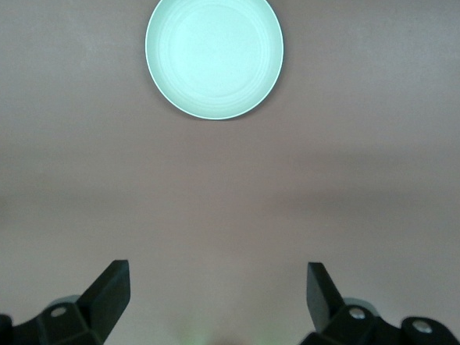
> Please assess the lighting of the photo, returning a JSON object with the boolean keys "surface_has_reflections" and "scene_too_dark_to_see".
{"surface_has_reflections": true, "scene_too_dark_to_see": false}
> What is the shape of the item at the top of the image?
It is circular.
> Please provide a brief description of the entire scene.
A pale mint-green plate rests on a plain greyish-beige surface, partly cut off by the top edge of the image. Two black gripper fingers with metallic fasteners extend into view from the lower corners. The rest of the surface is empty.
> sideways + vertical offset from gripper axis to the green plate at [214, 46]
Use a full sentence.
Lining up the fingers on the green plate at [214, 46] means moving them 3.1 centimetres to the left and 20.9 centimetres up.
